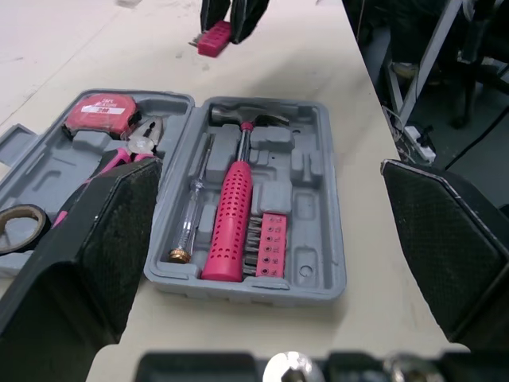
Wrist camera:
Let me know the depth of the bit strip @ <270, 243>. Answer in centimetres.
Approx. 19.9 centimetres
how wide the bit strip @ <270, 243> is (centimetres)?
Approx. 1.6 centimetres
